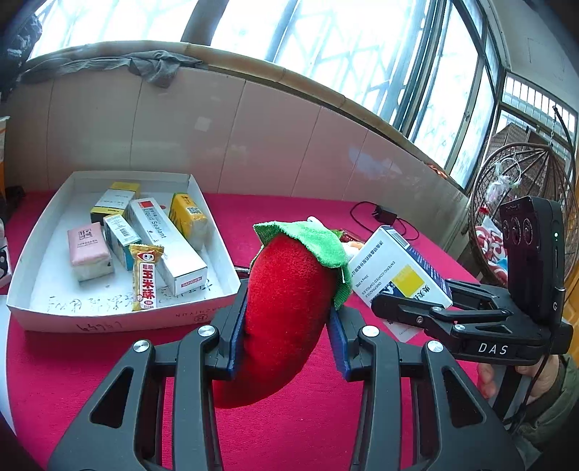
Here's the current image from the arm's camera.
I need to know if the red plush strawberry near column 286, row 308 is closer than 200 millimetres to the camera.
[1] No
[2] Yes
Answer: [2] Yes
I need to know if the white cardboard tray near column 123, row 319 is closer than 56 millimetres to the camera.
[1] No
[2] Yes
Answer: [1] No
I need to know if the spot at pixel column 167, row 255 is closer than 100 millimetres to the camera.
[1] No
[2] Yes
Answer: [1] No
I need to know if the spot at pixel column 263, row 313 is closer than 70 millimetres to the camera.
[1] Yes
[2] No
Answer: [2] No
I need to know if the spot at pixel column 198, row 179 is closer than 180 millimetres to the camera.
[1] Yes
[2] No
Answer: [2] No
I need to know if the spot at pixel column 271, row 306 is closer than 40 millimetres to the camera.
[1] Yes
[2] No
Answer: [2] No
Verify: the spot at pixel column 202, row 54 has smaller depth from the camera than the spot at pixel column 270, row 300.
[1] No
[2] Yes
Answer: [1] No
